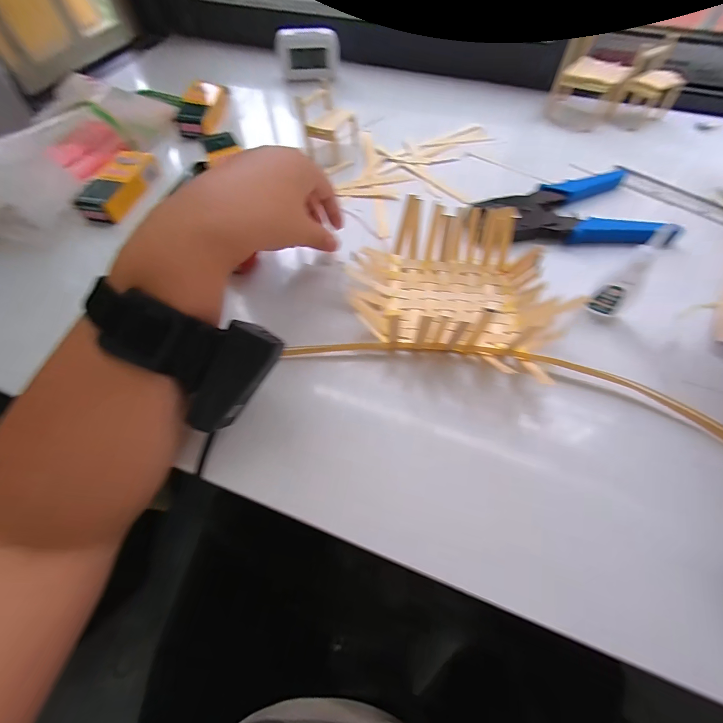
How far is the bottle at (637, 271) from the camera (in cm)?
26.0
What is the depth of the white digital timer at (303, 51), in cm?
49.2
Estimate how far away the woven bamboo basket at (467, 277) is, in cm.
28.3
